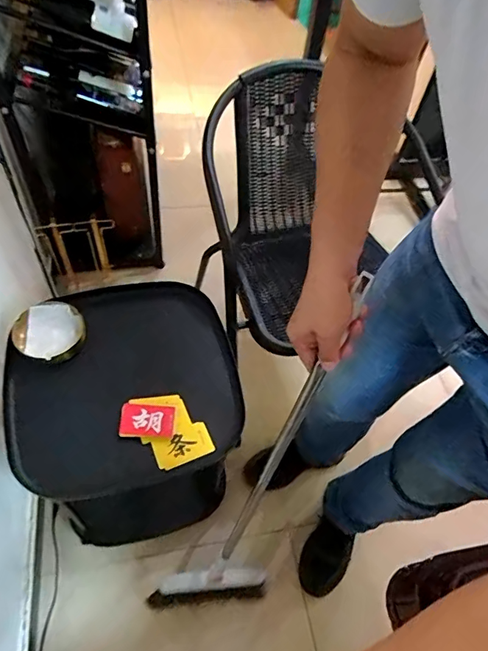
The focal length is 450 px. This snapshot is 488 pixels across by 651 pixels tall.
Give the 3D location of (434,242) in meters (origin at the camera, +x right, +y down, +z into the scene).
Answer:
(0.254, -0.111, 0.599)

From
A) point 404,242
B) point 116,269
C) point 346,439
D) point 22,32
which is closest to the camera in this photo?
point 404,242

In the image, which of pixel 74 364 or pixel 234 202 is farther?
pixel 234 202

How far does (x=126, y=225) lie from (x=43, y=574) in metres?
0.99

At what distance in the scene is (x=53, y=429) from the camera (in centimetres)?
71.8

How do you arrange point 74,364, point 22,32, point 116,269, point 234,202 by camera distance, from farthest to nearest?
point 116,269, point 22,32, point 234,202, point 74,364

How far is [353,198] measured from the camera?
1.548 ft

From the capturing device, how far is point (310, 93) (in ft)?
3.63

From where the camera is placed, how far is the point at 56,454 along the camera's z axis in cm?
70.0

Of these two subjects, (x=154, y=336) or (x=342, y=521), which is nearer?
(x=154, y=336)

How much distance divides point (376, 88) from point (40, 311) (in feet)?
2.20

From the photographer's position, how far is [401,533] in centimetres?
110.9

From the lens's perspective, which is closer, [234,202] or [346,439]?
[346,439]

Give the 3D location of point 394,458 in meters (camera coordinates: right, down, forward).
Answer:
(0.262, 0.230, 0.778)

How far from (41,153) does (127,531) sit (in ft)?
3.31

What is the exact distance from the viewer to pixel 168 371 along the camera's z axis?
2.656 ft

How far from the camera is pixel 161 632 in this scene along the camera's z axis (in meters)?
1.04

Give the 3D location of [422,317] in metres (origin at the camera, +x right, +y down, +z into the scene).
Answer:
(0.244, -0.010, 0.612)

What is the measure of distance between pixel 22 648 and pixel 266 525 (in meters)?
0.57

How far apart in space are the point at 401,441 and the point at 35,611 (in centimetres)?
85.3

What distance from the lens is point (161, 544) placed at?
1105 mm

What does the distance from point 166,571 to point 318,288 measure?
0.91 metres

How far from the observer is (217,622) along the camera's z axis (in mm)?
1063
